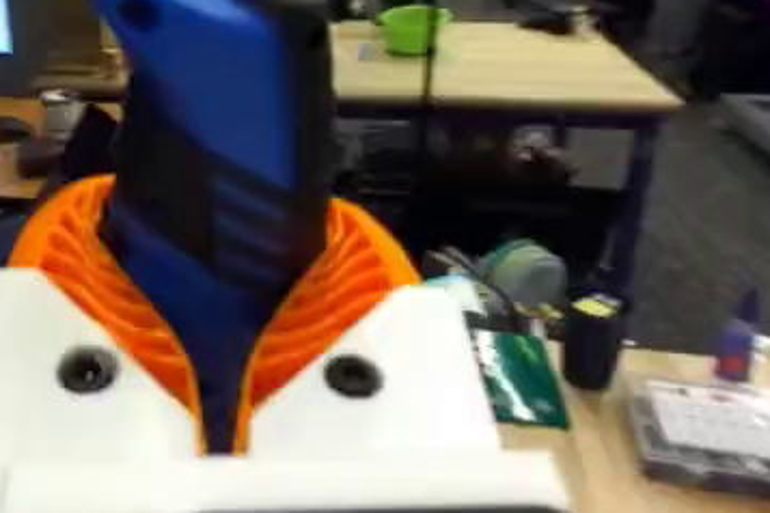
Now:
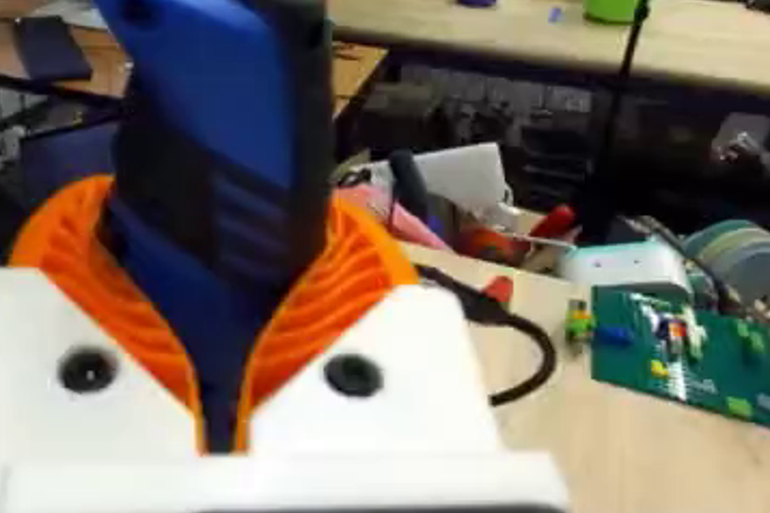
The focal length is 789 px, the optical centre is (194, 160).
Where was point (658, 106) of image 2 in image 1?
[459, 125]
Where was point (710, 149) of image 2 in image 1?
[508, 152]
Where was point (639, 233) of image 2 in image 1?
[443, 266]
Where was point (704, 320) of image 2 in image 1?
[495, 340]
